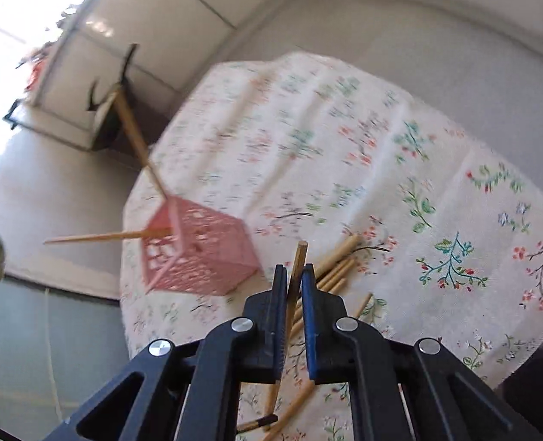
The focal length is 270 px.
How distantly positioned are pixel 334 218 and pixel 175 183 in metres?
0.306

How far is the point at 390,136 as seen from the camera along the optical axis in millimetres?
216

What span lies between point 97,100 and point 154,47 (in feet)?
1.102

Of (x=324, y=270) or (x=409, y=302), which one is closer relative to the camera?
(x=409, y=302)

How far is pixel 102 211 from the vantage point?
2.758 ft

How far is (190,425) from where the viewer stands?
1.69 inches

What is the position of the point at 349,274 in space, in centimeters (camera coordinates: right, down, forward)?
(6.6, 4.6, 21.5)

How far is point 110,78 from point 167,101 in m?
0.323

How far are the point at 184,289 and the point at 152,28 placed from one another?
1.133 meters

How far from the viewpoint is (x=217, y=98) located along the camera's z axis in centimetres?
43.5

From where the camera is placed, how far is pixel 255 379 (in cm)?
6.9

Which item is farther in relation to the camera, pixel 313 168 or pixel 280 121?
pixel 280 121

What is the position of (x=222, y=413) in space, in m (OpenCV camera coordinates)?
(-0.012, 0.044, 0.048)

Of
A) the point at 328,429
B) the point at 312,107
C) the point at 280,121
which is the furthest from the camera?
the point at 280,121

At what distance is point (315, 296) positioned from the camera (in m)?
0.096

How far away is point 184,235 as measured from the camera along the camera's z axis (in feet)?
0.706

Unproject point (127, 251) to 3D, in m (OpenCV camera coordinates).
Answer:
(-0.322, 0.071, 0.526)

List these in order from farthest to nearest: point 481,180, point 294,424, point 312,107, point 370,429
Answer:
1. point 312,107
2. point 294,424
3. point 481,180
4. point 370,429

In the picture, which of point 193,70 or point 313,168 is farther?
point 193,70

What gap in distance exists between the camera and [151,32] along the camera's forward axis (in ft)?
2.740

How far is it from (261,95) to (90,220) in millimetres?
759

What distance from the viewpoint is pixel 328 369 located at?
6.6 cm

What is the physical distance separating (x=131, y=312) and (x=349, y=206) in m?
0.468
